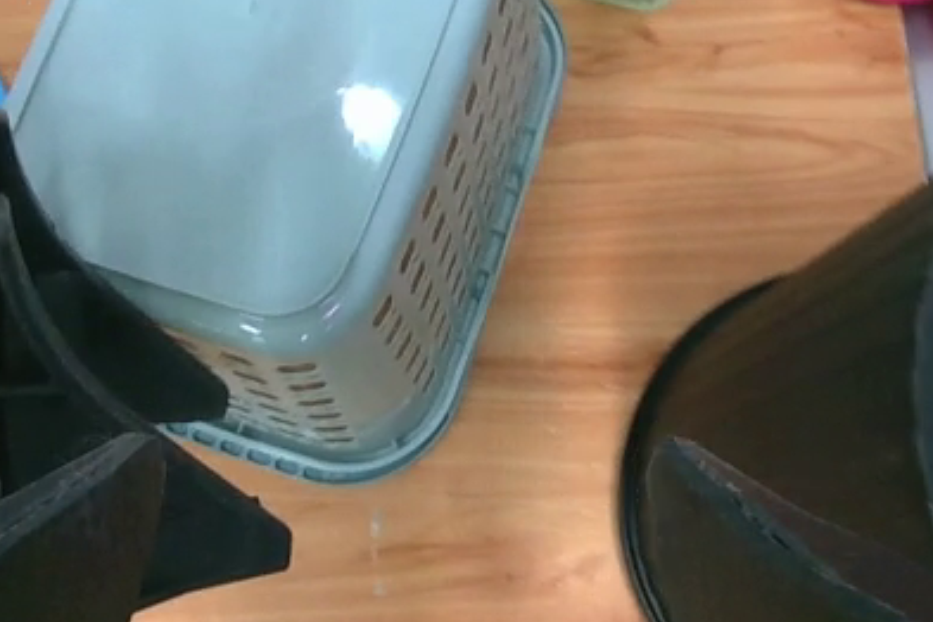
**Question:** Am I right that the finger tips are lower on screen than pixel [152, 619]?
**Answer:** no

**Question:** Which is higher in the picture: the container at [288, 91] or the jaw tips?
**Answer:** the container at [288, 91]

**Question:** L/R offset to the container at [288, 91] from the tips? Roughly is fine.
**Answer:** left: 5 cm

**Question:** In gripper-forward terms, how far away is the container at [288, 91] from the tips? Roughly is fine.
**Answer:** about 19 cm

